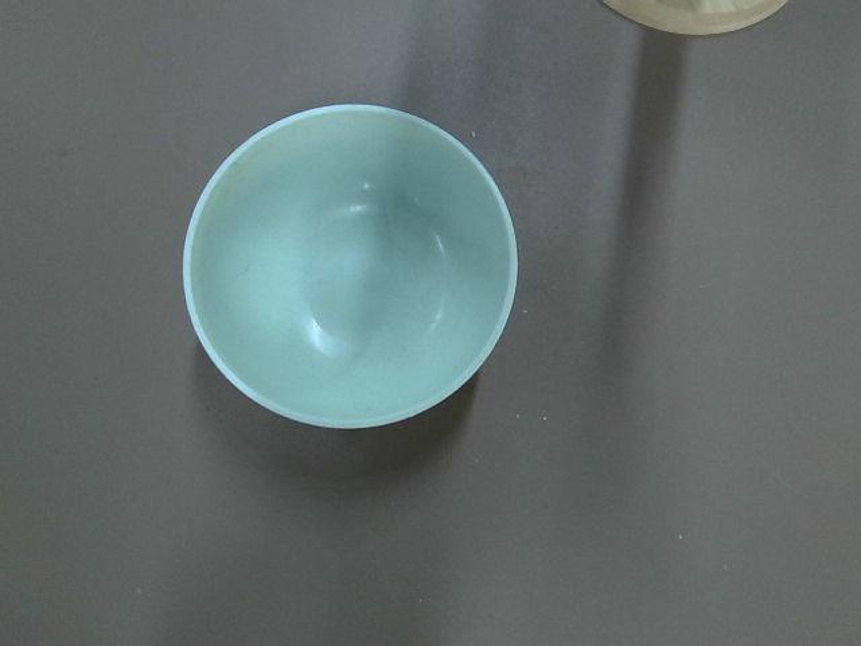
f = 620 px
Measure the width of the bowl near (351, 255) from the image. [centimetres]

13.4

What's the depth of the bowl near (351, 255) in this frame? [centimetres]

30.5

